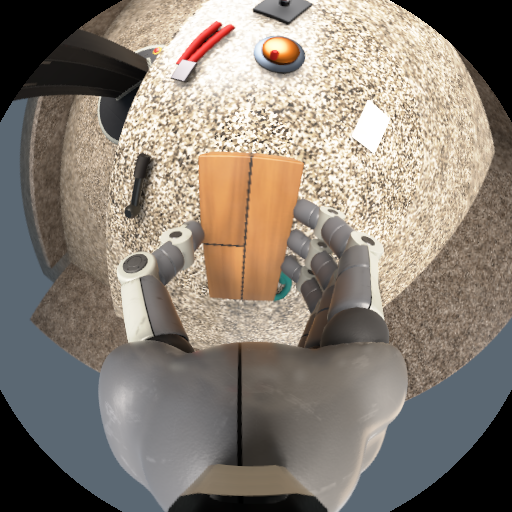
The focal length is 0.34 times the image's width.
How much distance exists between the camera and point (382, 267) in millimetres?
403

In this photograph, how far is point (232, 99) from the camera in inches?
7.48

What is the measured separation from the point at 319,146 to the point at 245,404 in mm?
318

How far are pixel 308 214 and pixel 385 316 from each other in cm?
156.6

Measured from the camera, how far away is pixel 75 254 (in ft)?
4.233

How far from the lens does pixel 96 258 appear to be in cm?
133.3

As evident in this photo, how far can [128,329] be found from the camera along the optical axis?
60mm

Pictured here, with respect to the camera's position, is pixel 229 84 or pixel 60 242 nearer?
pixel 229 84

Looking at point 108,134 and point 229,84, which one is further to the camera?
point 108,134

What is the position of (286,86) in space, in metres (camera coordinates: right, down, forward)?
(0.047, -0.263, 0.175)

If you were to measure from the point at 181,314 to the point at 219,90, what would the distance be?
0.587 meters

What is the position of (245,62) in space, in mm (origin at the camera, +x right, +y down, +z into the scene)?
(-16, -299, 147)

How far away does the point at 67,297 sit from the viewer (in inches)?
43.27

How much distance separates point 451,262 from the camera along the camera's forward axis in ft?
2.329

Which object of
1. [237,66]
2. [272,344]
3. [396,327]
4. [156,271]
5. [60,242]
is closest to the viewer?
[272,344]

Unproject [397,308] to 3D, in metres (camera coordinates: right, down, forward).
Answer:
(1.173, 0.435, 1.060)

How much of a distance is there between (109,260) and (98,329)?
1675 mm

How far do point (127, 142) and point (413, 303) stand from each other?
1.753m

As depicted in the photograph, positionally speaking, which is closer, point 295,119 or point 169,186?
point 295,119

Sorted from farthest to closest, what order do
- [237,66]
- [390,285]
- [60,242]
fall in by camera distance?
[60,242], [390,285], [237,66]

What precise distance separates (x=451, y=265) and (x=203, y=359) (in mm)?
1632

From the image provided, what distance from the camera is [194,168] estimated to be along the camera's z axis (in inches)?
10.15

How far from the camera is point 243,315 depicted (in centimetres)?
50.6
